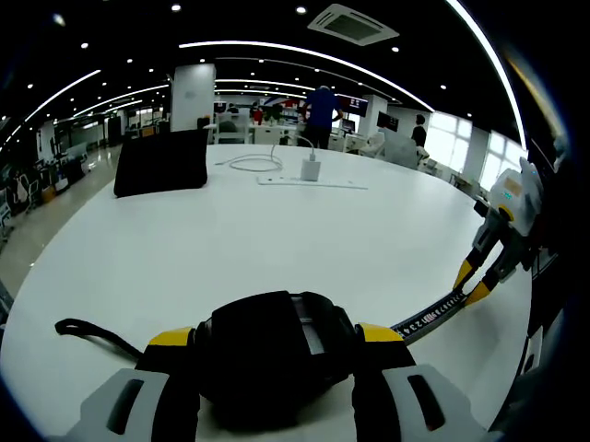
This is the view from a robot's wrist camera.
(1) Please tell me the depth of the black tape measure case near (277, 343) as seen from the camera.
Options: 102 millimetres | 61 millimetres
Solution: 61 millimetres
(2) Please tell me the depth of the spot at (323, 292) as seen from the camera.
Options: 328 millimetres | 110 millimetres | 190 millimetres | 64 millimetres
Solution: 190 millimetres
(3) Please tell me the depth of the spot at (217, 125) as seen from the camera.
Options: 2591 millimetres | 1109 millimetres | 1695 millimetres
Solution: 2591 millimetres
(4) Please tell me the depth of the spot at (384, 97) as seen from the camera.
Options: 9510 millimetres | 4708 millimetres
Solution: 4708 millimetres
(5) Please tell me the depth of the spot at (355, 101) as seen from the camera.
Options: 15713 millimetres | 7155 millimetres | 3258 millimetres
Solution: 3258 millimetres
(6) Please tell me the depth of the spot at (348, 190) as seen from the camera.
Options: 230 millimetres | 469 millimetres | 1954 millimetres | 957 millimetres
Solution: 469 millimetres
